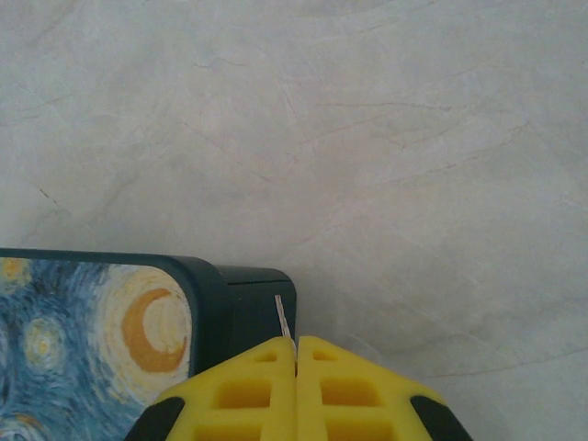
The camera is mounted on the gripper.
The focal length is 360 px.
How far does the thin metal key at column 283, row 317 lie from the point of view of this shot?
About 123 millimeters from the camera.

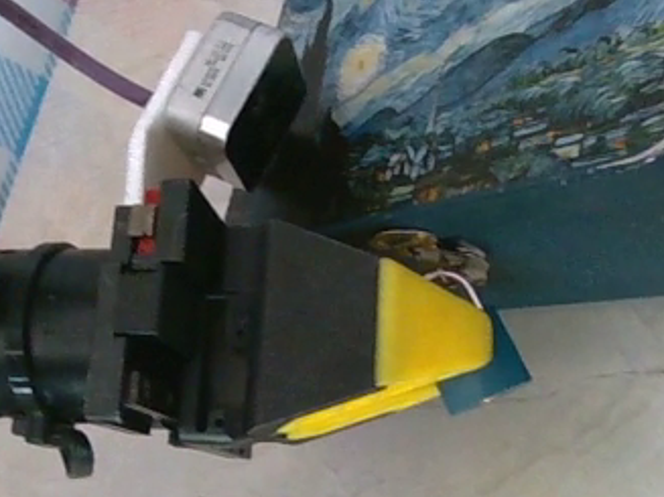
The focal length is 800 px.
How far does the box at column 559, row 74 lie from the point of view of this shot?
About 206 millimeters from the camera.

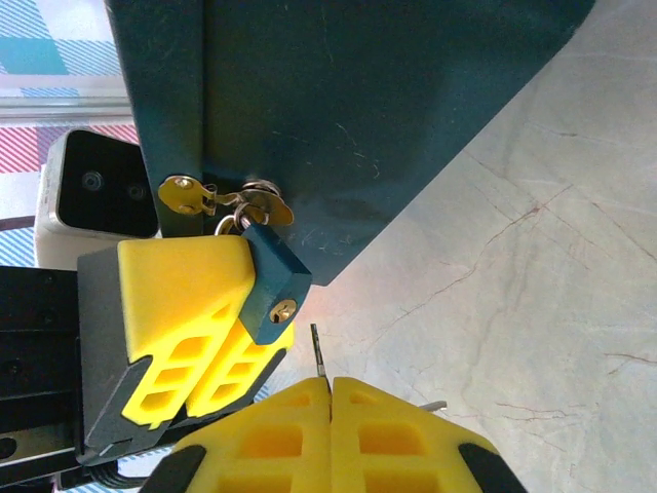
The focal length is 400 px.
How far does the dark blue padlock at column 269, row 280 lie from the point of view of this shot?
About 101 millimeters from the camera.

